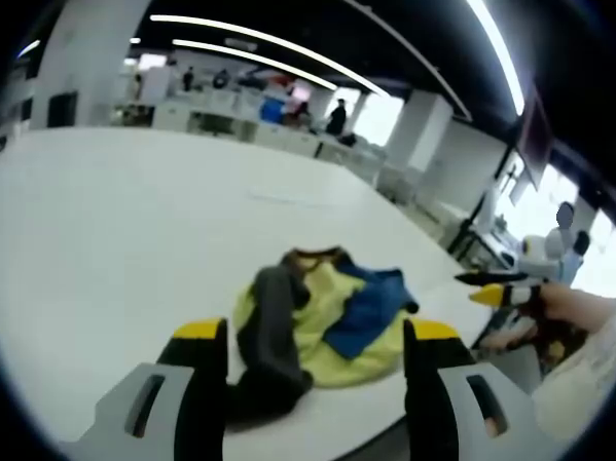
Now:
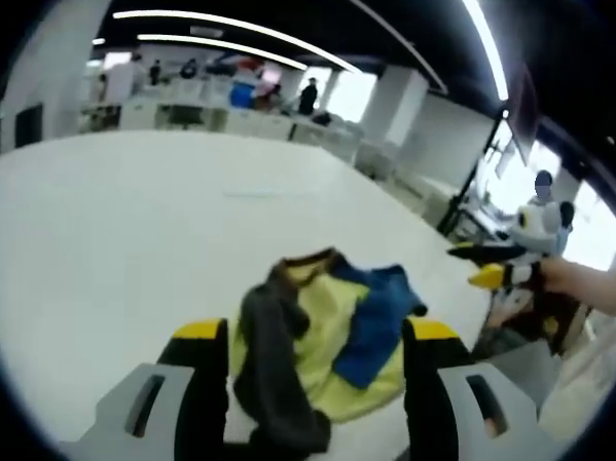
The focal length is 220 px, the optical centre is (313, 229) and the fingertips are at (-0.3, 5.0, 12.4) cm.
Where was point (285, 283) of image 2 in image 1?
[294, 267]
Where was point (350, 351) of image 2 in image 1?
[341, 327]
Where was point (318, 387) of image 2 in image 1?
[309, 349]
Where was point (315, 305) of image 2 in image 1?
[316, 285]
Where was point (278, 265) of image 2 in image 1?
[290, 253]
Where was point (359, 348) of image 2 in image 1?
[350, 326]
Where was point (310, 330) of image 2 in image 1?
[309, 302]
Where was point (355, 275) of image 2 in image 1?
[356, 271]
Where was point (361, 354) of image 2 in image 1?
[351, 331]
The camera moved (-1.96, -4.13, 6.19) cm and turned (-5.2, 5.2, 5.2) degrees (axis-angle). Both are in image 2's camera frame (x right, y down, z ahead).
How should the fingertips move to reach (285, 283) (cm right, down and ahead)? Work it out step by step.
Same point in image 1: (294, 267)
Lens distortion: small
With the camera's turn undone = (294, 267) rotated by (5.2, -5.2, -5.2) degrees = (277, 249)
Disparity in y = 249 - 283 = -34 px
Pixels from centre = 249 - 229 = 20 px
Depth = (focal length × move down - pixels from centre × move ahead) / disparity = (220 × (-4.13) - 20 × 6.19) / (-34) = (-908.6 - 123.8) / (-34) = -1032.4 / (-34) = 30.4 cm
Right of the camera ≈ -4.1 cm
Down from the camera ≈ 7.7 cm
Offset = (right, down, depth) - fingertips = (-4.1, 7.7, 30.4) - (-0.3, 5.0, 12.4) = (-3.8, 2.7, 18.0) cm
If I closed now, would that point be between the fingertips? no
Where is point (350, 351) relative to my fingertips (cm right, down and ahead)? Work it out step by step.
Same point in image 1: (341, 327)
Lens distortion: too large to triangulate
Depth by eye ≈ 23.8 cm
Right of the camera ≈ 4.5 cm
Down from the camera ≈ 15.1 cm
Offset = (right, down, depth) - fingertips = (4.5, 15.1, 23.8) - (-0.3, 5.0, 12.4) = (4.8, 10.1, 11.4) cm
If I closed now, would that point be between the fingertips? no
